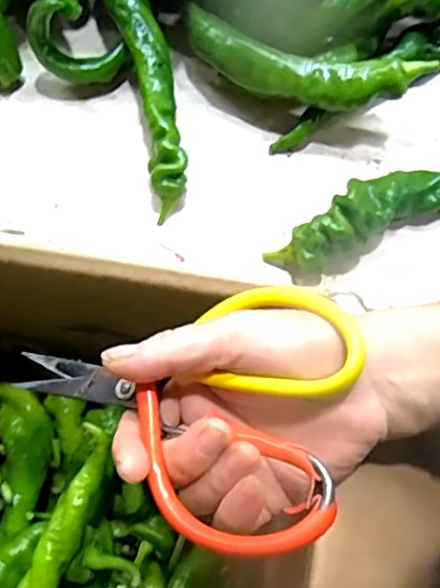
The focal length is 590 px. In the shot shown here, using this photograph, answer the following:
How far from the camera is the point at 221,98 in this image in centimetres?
52.0

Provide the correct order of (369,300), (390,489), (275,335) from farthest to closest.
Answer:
(369,300), (390,489), (275,335)

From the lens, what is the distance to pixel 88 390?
28.1 cm

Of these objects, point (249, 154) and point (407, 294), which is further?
point (249, 154)

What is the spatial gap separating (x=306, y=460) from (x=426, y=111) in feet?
1.293

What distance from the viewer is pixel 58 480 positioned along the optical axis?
461 millimetres

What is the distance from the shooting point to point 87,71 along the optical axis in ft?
1.622

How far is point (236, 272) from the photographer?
468 millimetres

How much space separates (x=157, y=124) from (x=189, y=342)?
0.889ft

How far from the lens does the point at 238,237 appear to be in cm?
47.6

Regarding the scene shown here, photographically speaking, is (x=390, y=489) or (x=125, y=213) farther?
(x=125, y=213)

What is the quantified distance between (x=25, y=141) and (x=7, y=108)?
0.123 feet

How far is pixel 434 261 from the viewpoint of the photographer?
1.543 feet

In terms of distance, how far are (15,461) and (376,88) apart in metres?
0.393

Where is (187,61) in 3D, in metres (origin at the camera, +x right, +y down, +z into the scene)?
(-0.029, -0.204, 0.531)

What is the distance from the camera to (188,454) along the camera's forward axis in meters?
0.237

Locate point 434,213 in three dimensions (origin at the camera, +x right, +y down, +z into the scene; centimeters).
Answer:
(17.3, -6.5, 47.9)

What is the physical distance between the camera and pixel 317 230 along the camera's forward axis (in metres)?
0.429

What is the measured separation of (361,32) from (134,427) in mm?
399

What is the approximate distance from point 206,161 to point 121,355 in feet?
0.932

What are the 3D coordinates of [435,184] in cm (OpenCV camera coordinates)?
(16.8, -8.5, 46.4)

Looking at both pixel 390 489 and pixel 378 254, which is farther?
pixel 378 254

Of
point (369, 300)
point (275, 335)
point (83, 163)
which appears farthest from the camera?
point (83, 163)
